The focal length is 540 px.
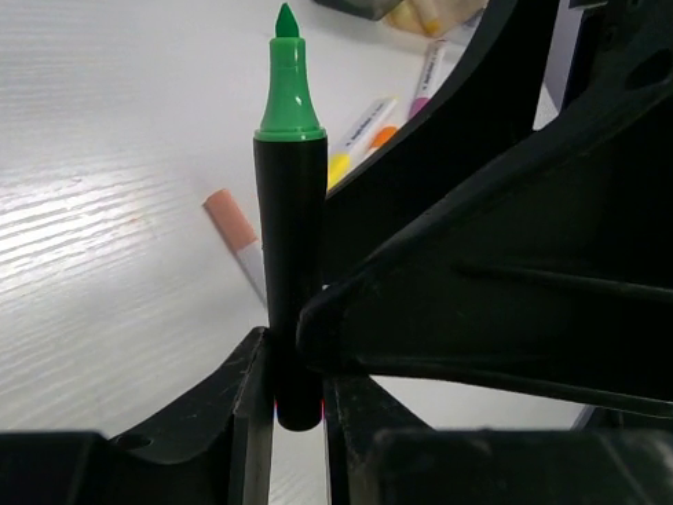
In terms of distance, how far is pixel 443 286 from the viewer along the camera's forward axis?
10.3cm

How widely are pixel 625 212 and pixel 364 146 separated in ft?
0.862

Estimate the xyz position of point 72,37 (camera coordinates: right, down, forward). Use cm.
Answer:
(-12.1, -9.8, 24.6)

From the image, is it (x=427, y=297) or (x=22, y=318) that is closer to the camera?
(x=427, y=297)

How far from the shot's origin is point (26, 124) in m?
0.217

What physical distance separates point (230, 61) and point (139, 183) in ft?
0.349

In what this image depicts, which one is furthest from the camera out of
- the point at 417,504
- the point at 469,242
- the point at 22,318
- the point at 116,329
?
the point at 116,329

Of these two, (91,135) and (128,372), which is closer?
(128,372)

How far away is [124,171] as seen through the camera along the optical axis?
0.240 meters

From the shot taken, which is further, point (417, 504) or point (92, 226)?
point (92, 226)

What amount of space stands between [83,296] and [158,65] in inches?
5.13

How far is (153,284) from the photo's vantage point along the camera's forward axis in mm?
230

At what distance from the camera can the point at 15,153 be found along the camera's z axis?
0.689 ft

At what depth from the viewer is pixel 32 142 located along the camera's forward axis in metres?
0.216

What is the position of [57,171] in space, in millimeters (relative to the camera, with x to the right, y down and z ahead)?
(-115, -33, 219)

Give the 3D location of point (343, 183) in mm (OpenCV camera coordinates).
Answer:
(2, -19, 154)

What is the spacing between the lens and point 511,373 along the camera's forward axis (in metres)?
0.108

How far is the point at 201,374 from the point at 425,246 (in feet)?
0.521

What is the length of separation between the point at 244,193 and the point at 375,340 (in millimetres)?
192

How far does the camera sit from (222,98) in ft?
0.970

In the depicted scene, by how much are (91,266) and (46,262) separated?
0.017m

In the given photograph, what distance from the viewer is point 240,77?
1.018 feet

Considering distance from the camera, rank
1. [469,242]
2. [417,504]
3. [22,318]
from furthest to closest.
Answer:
[22,318], [469,242], [417,504]
